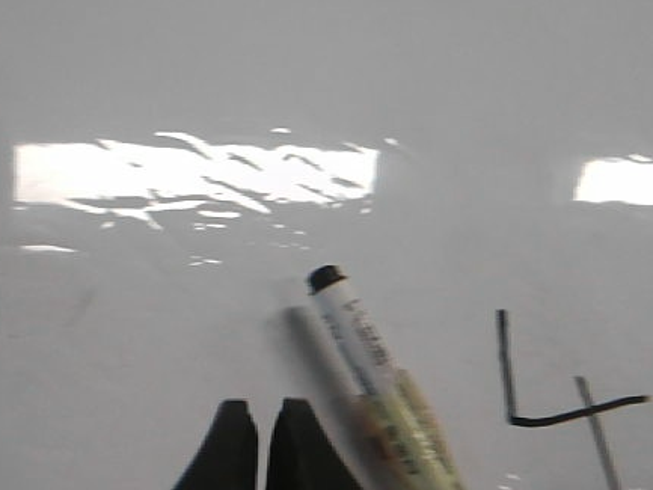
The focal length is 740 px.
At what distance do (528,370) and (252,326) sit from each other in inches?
4.94

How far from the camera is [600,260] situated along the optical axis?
36.4 cm

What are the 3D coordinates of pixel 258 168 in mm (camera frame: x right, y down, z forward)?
(-27, -31, 297)

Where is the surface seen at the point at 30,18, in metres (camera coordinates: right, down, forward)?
(-0.111, -0.085, 0.273)

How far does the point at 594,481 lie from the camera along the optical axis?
32.0cm

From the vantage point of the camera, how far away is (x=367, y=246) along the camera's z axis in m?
0.31

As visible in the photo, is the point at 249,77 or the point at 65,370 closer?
the point at 65,370

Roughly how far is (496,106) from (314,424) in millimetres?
291

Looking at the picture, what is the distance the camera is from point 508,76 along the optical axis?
379mm

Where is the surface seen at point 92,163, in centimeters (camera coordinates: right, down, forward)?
(-8.5, -3.0, 26.6)

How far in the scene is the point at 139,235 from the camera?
0.27 m

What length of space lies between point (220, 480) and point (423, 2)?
1.058 ft

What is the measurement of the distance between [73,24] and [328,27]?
114 millimetres

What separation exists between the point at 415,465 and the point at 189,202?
0.410 feet

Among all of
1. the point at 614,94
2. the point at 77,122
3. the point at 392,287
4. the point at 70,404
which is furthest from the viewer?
the point at 614,94

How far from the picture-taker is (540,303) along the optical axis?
34.0 centimetres

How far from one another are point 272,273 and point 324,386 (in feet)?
0.15

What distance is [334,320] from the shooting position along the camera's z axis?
0.882 feet

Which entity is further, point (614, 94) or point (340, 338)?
point (614, 94)

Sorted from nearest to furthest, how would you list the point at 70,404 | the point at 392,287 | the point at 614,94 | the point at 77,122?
the point at 70,404, the point at 77,122, the point at 392,287, the point at 614,94

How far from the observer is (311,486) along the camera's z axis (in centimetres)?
8.7

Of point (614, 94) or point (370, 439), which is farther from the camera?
point (614, 94)

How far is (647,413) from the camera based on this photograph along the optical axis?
0.34 metres
